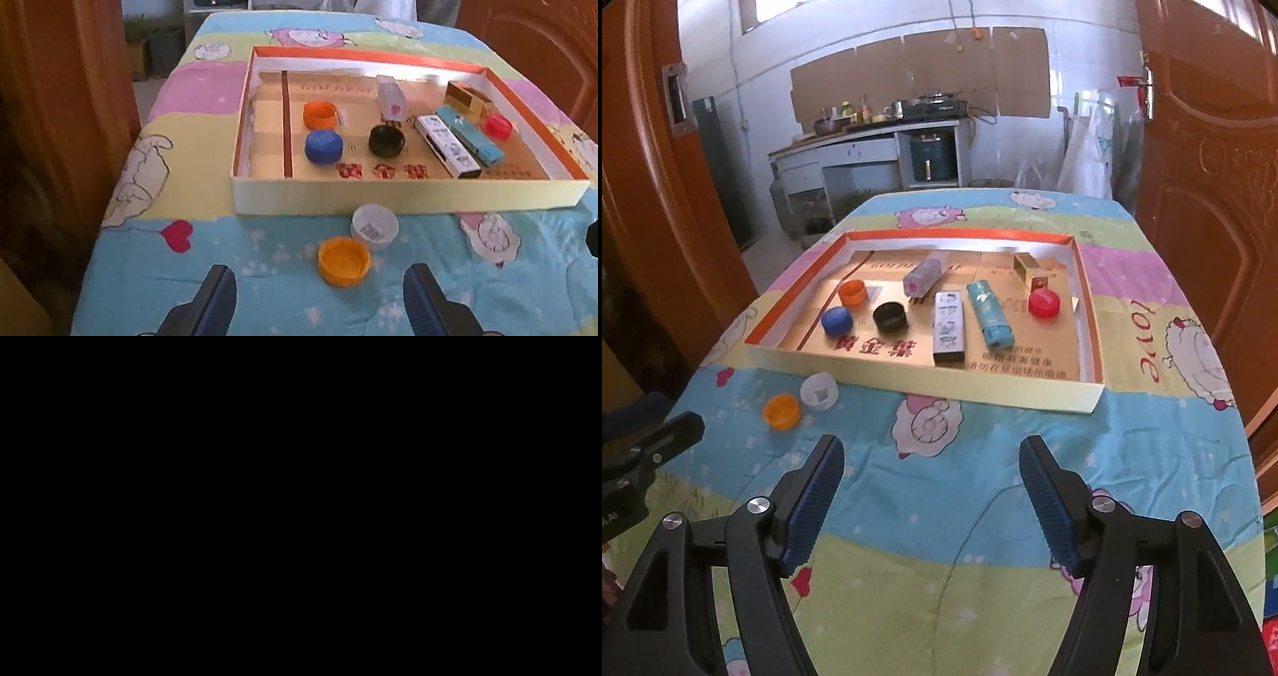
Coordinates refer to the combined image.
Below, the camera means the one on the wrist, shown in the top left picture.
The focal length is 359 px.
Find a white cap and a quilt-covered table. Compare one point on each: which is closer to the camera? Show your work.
White cap: at (374, 224), depth ≈ 22.5 cm
Quilt-covered table: at (267, 330), depth ≈ 17.3 cm
Depths: 17.3 < 22.5
Closer to the camera: quilt-covered table
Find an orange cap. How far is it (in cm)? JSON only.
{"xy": [344, 261], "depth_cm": 20.5}
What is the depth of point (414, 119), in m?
0.337
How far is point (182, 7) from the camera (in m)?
1.700
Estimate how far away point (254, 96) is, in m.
0.343
